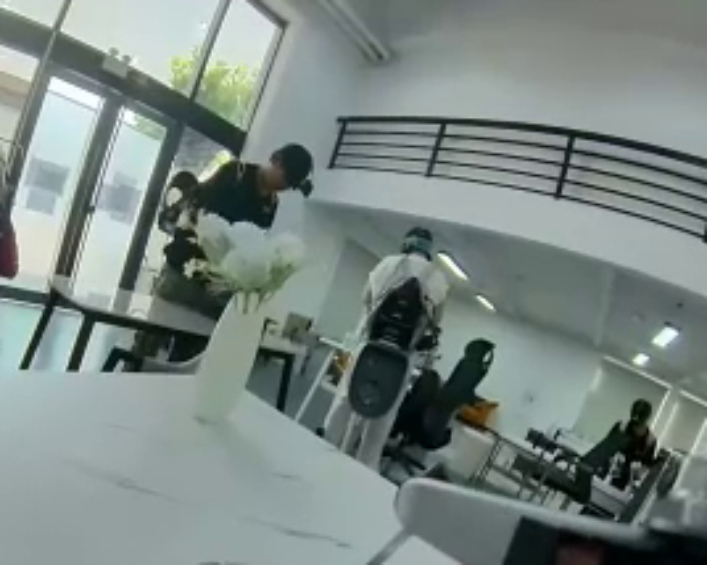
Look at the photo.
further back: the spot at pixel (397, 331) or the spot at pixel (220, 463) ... The spot at pixel (397, 331)
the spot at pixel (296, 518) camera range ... 38.8 centimeters
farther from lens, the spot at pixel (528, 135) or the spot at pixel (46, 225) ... The spot at pixel (528, 135)
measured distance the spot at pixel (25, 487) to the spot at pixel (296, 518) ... 28.6 centimeters
